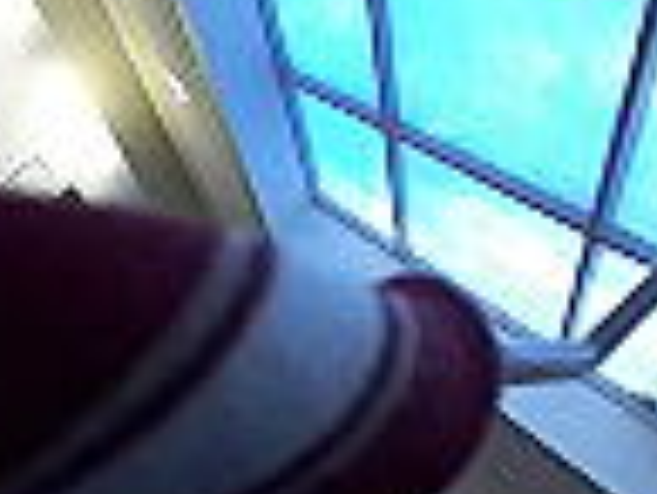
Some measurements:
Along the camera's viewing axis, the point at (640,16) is 1.86 meters out.
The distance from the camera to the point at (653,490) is 2.60 meters.
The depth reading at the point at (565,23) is 1.99 meters.
